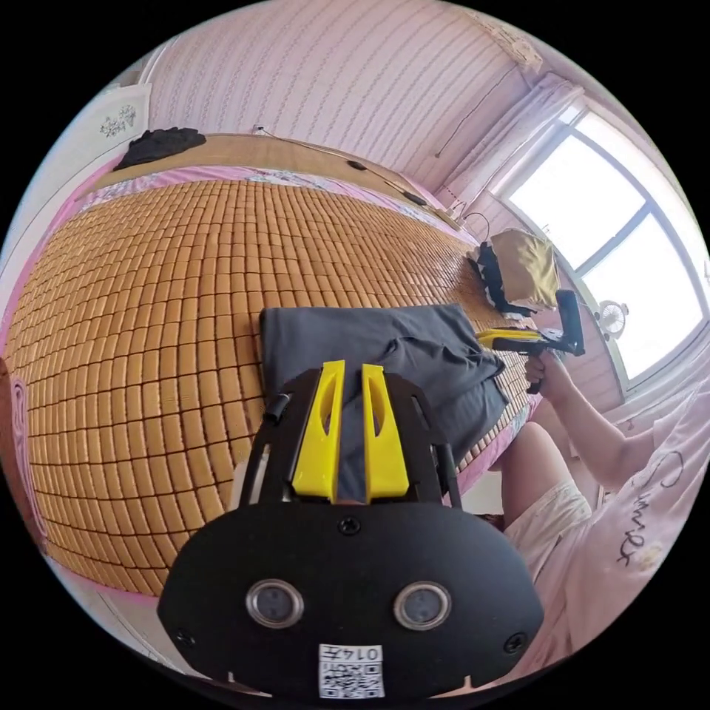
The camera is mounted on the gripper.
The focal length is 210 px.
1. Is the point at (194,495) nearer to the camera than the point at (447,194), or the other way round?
point at (194,495)
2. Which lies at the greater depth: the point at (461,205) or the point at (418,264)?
point at (461,205)
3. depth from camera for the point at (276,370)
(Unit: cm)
31.7
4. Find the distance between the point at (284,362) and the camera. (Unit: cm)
33.0
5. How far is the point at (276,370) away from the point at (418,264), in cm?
68.6
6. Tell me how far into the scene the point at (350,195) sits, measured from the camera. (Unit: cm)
83.5
